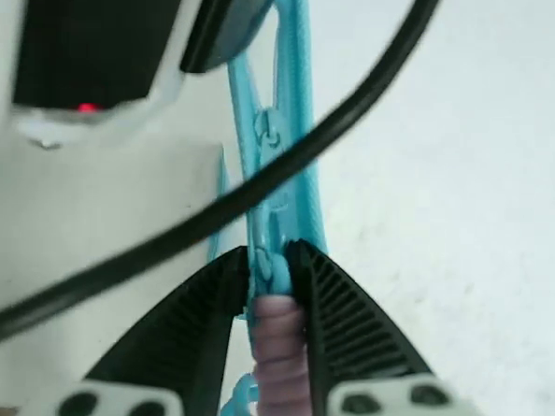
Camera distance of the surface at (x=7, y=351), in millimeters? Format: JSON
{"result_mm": 293}

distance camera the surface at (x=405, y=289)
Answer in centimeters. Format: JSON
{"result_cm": 29.2}

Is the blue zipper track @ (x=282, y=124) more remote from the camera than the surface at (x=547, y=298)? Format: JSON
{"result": false}

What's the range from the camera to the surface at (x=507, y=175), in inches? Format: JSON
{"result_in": 11.5}

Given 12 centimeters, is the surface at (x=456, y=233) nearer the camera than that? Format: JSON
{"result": false}

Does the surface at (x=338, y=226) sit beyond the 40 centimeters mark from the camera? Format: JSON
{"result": false}

